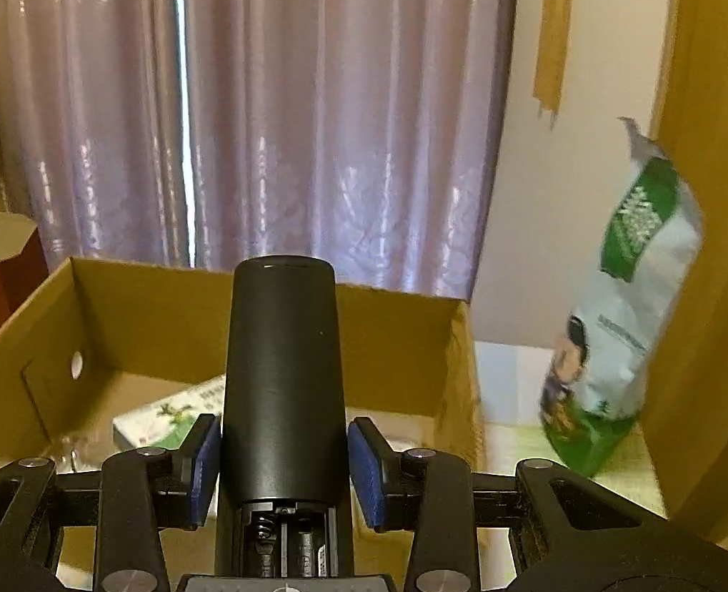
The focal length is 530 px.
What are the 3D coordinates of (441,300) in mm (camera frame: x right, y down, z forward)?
(59, 3, 399)

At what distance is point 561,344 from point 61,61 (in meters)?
1.45

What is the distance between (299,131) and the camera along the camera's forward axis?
4.421 ft

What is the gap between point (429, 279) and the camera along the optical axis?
1496 mm

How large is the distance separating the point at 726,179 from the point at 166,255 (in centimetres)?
149.3

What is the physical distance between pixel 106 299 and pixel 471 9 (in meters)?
1.05

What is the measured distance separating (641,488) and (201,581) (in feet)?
1.52

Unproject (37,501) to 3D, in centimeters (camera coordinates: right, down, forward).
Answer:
(-5.0, 3.2, 6.7)

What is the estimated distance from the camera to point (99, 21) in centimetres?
115.9

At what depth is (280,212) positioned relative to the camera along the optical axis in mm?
1456

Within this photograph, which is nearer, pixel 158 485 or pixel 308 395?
pixel 158 485

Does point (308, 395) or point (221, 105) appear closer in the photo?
point (308, 395)

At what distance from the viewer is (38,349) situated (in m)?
0.36

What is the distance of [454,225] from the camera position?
1388mm

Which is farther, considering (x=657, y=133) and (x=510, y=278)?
(x=510, y=278)

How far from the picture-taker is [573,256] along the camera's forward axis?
2.254 feet

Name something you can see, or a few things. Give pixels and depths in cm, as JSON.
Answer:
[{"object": "black remote control", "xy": [283, 379], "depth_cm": 14.6}, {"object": "green-and-white carton", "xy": [173, 413], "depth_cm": 38.7}, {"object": "green-and-white snack bag", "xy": [624, 306], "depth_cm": 35.4}]

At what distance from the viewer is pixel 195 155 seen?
4.471 feet
